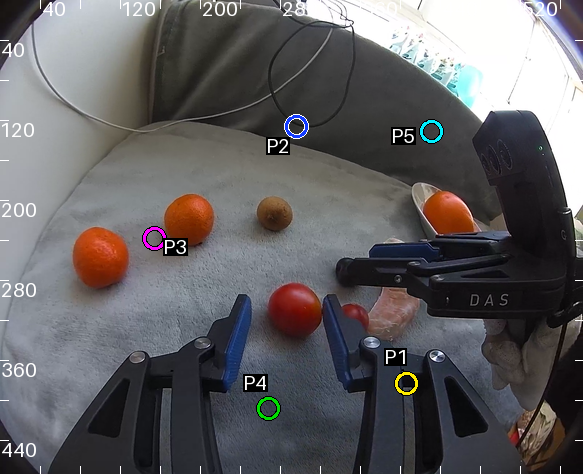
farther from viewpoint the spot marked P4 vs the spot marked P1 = The spot marked P4.
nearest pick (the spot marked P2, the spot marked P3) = The spot marked P3.
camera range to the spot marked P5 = 287 mm.
